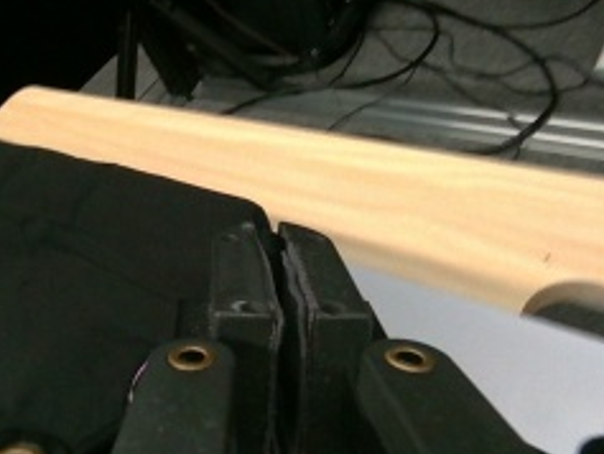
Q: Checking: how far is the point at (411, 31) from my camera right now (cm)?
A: About 147.8 cm.
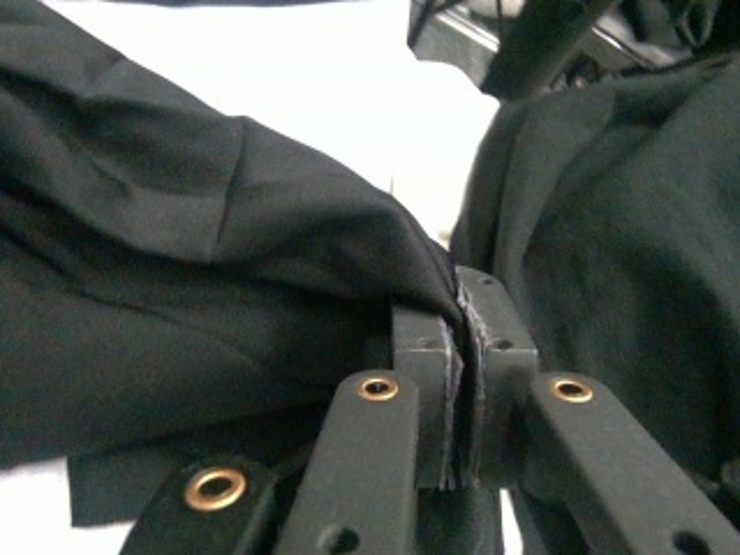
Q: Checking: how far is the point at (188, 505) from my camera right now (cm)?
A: About 5.5 cm.
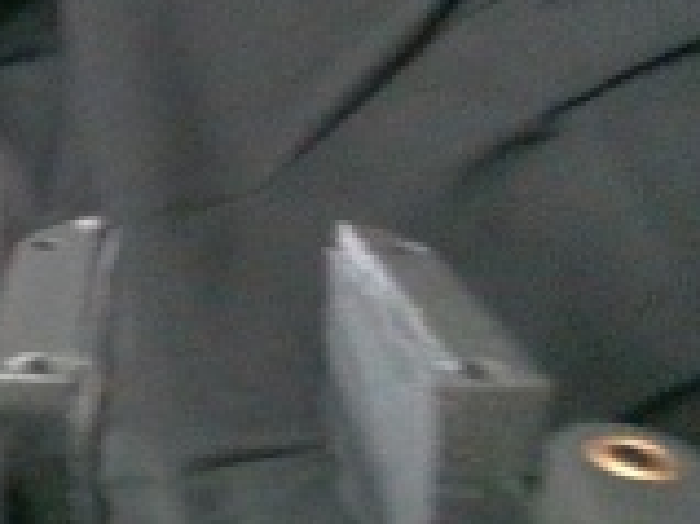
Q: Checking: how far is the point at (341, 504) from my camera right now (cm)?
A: About 12.8 cm.
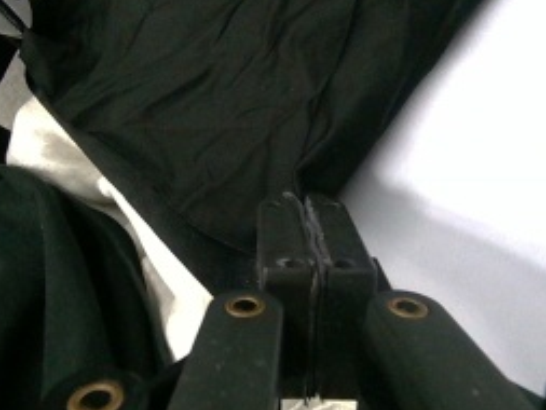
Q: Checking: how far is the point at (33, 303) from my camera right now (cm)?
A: About 25.9 cm.
